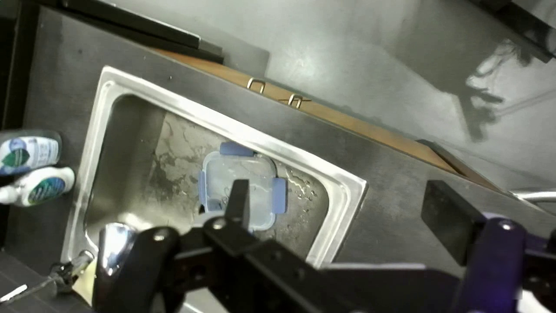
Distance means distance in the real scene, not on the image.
What's the straight distance from the spot at (352, 58) over to the spot at (362, 17)?
0.5 ft
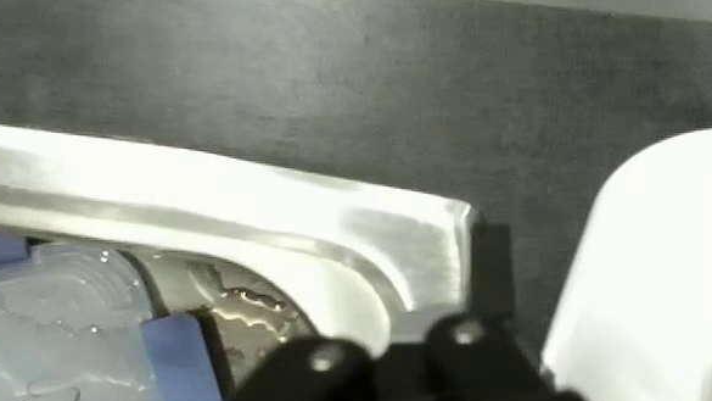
What's the straight distance from the sink at (100, 173) over to the spot at (331, 307)?
0.3 ft
